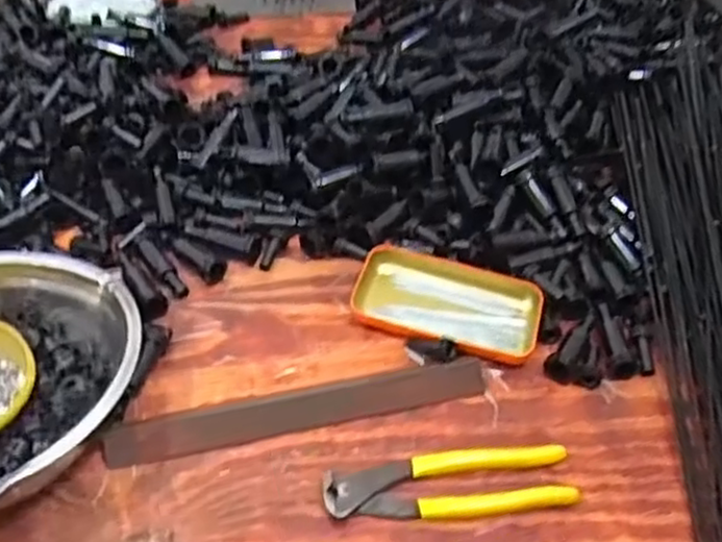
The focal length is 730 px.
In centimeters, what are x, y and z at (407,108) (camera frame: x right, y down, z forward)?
(4.3, -14.8, 66.5)

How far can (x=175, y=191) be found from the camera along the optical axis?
634 mm

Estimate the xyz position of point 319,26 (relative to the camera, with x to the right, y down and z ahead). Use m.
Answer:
(-0.052, -0.304, 0.904)

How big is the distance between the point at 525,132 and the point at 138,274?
0.38 m

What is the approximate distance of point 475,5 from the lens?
888mm

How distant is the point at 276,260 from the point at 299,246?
2.4cm

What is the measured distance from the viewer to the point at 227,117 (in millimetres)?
670

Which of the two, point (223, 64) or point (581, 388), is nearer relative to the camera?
point (581, 388)

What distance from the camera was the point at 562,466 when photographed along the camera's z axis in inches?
19.72

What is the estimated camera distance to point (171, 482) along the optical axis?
479 mm

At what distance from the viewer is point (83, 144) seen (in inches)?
25.18

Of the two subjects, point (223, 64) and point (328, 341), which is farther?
point (223, 64)

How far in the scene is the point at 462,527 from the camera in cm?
46.6

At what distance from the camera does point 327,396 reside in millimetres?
519

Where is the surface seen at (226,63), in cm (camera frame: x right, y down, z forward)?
(-14.7, -22.7, 79.3)

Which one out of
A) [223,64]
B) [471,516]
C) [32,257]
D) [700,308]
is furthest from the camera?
[223,64]

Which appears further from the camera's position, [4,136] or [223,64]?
[223,64]

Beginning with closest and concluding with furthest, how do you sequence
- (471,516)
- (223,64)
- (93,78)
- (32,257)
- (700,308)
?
(471,516)
(32,257)
(700,308)
(93,78)
(223,64)

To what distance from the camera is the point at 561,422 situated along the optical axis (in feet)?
1.75

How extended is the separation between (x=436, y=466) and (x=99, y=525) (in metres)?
0.22

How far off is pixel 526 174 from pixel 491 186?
32mm

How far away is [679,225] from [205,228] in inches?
16.19

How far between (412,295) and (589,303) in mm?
143
